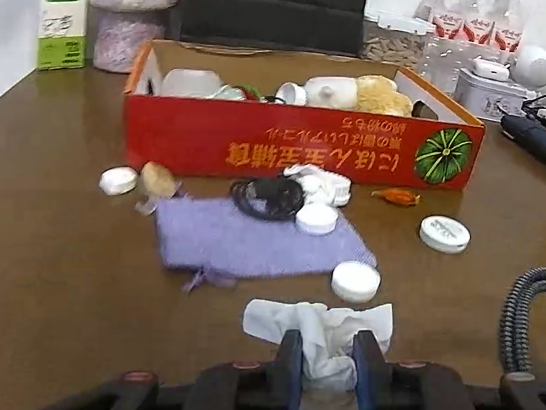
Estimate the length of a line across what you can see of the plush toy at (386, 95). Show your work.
Actual size ≈ 6.0 cm
Endpoints: (357, 93), (408, 97)
Apparent size = √((408 − 357)² + (97 − 93)²) = 51 px
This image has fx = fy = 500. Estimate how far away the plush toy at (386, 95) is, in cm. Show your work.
Depth = focal length × actual size ÷ apparent size = 500 × 6.0 ÷ 51 = 58.8 cm
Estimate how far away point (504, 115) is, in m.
0.758
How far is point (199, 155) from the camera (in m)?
0.397
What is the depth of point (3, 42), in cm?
67.0
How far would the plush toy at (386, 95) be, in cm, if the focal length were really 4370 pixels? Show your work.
Depth = focal length × actual size ÷ apparent size = 4370 × 6.0 ÷ 51 = 514.1 cm
